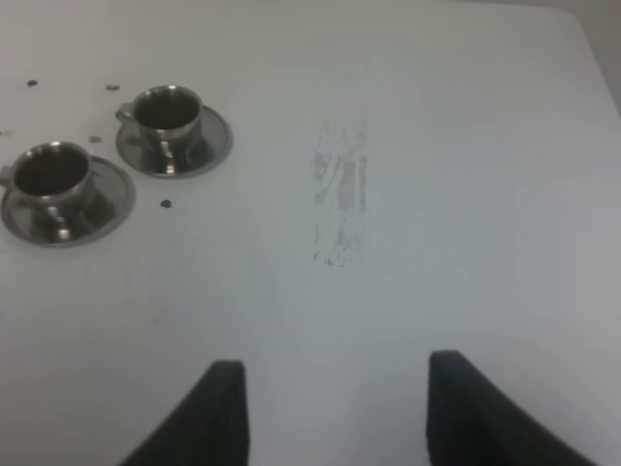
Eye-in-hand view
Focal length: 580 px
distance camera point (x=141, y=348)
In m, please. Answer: 0.387 meters
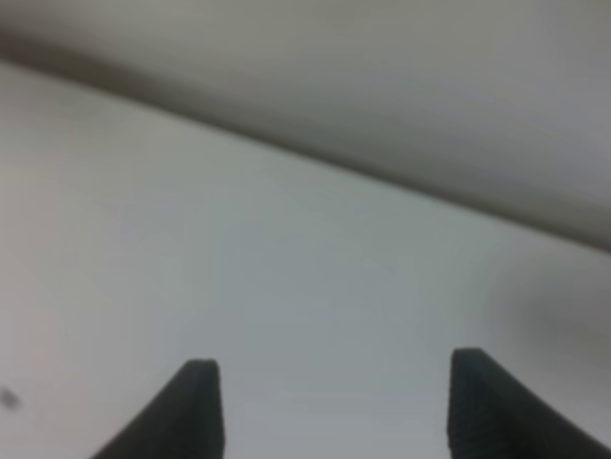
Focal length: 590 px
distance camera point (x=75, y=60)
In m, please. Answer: 0.517 meters
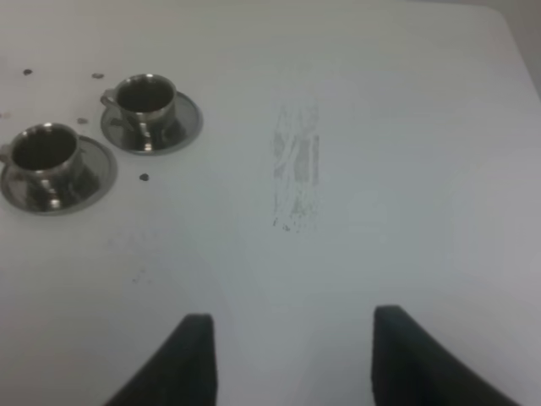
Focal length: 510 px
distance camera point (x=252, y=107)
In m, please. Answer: 0.534 meters
